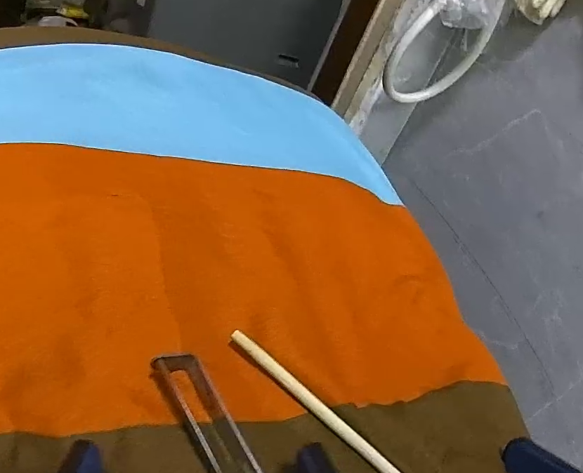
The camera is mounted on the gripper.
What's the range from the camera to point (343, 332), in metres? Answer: 0.188 metres
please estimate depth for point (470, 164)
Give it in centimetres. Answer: 75.7 centimetres
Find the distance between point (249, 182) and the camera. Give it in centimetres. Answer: 24.2 centimetres
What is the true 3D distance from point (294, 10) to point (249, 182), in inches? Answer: 38.7 inches
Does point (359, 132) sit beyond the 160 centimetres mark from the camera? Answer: no
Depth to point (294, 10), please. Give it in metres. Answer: 1.039 metres
